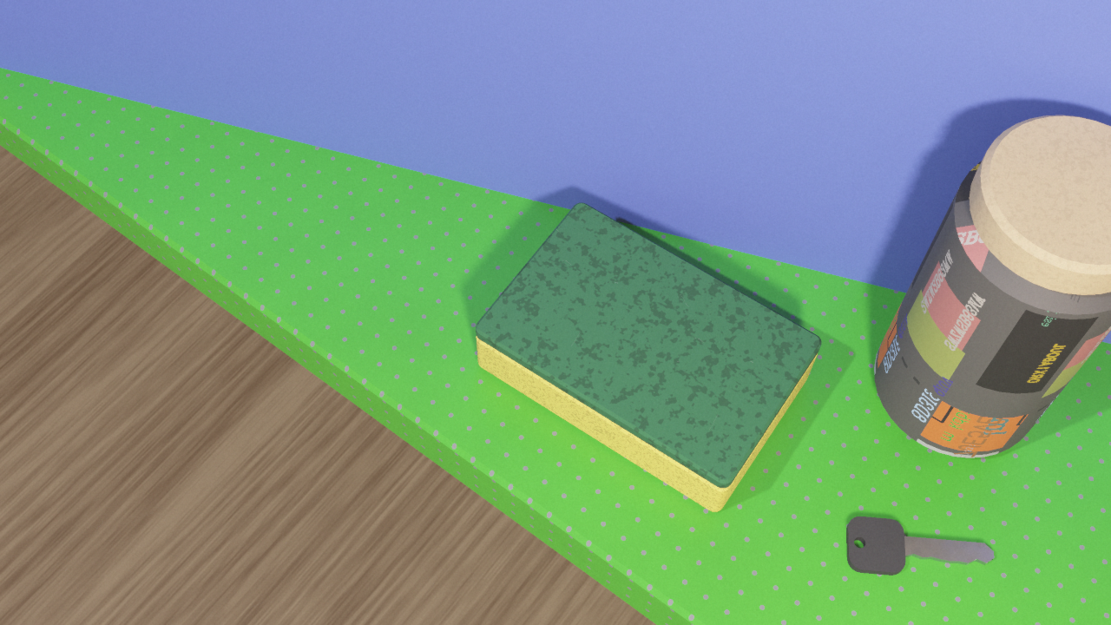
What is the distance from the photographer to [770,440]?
46.9cm

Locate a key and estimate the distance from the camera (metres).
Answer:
(897, 547), 0.446 metres

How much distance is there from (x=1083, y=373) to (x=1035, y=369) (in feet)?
0.324

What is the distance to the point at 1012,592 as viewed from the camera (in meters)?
0.442

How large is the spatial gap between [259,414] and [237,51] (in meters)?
0.902

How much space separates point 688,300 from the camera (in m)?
0.464

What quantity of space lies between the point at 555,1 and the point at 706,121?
0.230 feet

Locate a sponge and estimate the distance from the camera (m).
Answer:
[647, 353], 0.453 m

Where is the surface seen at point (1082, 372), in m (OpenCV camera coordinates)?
(0.200, 0.023, 0.486)

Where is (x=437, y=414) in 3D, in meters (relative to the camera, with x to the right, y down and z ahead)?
(-0.043, 0.038, 0.472)

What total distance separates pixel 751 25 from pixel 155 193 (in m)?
0.255

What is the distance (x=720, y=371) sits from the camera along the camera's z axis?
45.0 centimetres

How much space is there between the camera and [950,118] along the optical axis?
41.3cm

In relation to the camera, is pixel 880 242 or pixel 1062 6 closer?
pixel 1062 6

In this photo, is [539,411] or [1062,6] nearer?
[1062,6]

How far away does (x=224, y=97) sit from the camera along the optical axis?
1.709ft

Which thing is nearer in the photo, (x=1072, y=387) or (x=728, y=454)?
(x=728, y=454)

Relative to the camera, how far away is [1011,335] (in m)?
0.387

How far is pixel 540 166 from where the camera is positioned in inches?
19.66
